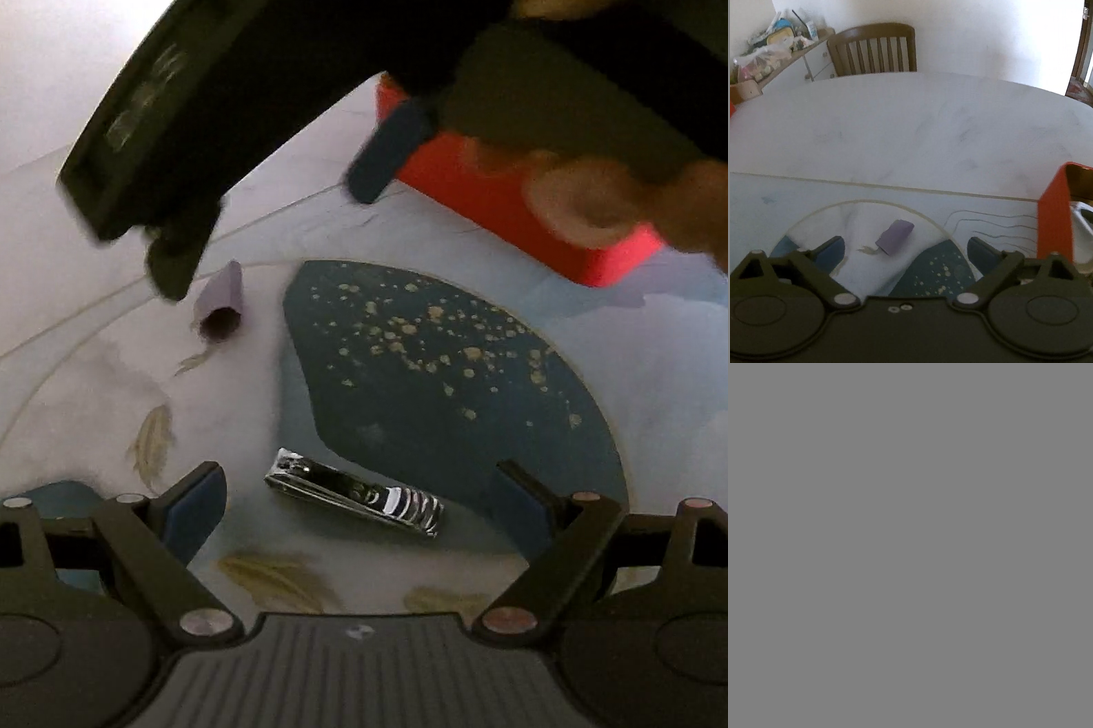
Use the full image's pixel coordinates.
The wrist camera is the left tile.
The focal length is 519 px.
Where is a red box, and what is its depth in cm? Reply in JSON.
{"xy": [502, 191], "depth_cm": 25.3}
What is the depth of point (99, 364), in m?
0.214
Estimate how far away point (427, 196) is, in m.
0.306
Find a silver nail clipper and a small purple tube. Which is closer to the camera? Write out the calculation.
Silver nail clipper: pixel (358, 495), depth ≈ 15.7 cm
Small purple tube: pixel (223, 304), depth ≈ 21.6 cm
Comparison: 15.7 < 21.6
Closer: silver nail clipper
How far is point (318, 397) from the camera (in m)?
0.196
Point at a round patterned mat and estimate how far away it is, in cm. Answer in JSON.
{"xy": [433, 371], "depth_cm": 20.3}
